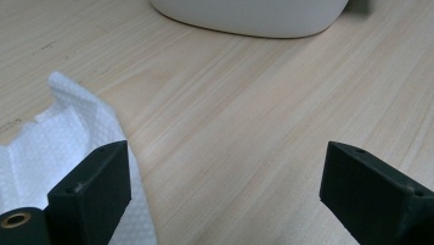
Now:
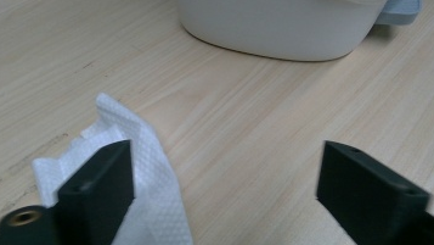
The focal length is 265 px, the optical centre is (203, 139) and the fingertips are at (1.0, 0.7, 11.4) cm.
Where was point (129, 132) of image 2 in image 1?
[86, 113]
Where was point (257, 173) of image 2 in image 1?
[227, 154]
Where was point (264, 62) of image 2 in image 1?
[237, 40]
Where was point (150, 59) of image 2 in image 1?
[115, 38]
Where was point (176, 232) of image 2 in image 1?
[135, 220]
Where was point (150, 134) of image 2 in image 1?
[107, 115]
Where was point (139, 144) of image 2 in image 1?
[95, 126]
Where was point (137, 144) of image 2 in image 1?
[94, 127]
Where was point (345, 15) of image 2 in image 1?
out of view
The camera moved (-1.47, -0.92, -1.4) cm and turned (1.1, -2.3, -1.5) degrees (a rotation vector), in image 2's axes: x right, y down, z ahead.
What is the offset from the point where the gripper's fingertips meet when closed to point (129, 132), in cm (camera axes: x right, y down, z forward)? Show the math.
Match in image 1: (86, 113)
Lens distortion: small
With the camera's turn undone = (86, 113) rotated by (-1.1, 2.3, 1.5) degrees = (99, 116)
Shift in x = 99 - 129 = -30 px
Pixels from centre = 99 - 203 = -104 px
Depth = (focal length * move right - pixels from centre * move ahead) / shift = (265 * (-1.47) - (-104) * (-1.4)) / (-30) = (-389.55 - 145.6) / (-30) = -535.15 / (-30) = 17.8 cm
Right of the camera = (x - centre x) * depth / focal length = (129 - 203) * 17.8 / 265 = -5.0 cm
Down from the camera = (y - centre y) * depth / focal length = (132 - 139) * 17.8 / 265 = -0.5 cm
Offset = (right, down, depth) - fingertips = (-5.0, -0.5, 17.8) - (1.0, 0.7, 11.4) = (-6.0, -1.2, 6.4) cm
Between the fingers? no
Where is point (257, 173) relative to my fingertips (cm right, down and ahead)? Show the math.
Match in image 1: (227, 154)
Lens distortion: small
With the camera's turn undone = (227, 154) rotated by (-1.1, 2.3, 1.5) degrees = (237, 160)
Shift in x = 237 - 257 = -20 px
Pixels from centre = 237 - 203 = 34 px
Depth = (focal length * move right - pixels from centre * move ahead) / shift = (265 * (-1.47) - 34 * (-1.4)) / (-20) = (-389.55 - (-47.6)) / (-20) = -341.95 / (-20) = 17.1 cm
Right of the camera = (x - centre x) * depth / focal length = (257 - 203) * 17.1 / 265 = 3.5 cm
Down from the camera = (y - centre y) * depth / focal length = (173 - 139) * 17.1 / 265 = 2.2 cm
Offset = (right, down, depth) - fingertips = (3.5, 2.2, 17.1) - (1.0, 0.7, 11.4) = (2.5, 1.5, 5.7) cm
Between the fingers? no
